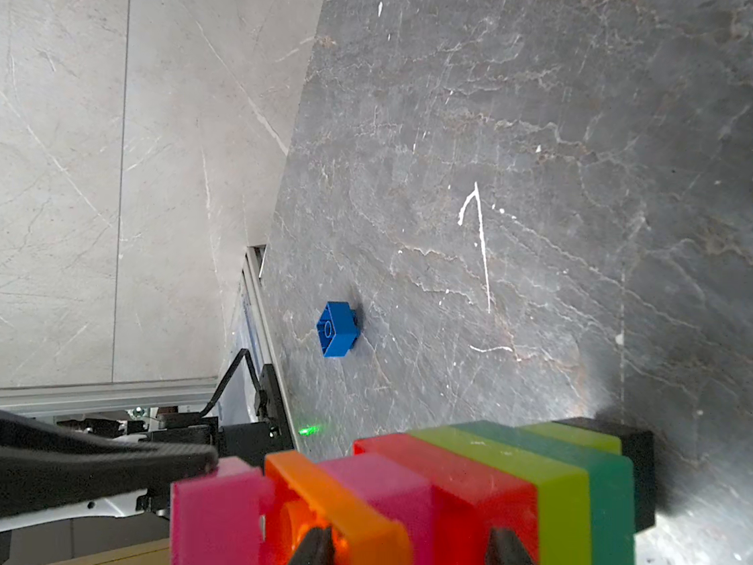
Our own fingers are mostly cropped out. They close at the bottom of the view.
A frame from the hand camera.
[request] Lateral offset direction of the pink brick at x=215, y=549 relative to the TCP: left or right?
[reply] left
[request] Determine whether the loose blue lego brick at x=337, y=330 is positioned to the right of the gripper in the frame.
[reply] nope
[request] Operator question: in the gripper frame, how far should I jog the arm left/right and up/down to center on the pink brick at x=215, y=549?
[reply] left 5.5 cm, down 2.4 cm
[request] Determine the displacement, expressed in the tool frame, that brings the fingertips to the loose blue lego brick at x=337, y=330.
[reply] left 6.8 cm, down 10.2 cm, forward 24.9 cm
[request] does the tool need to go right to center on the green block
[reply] yep
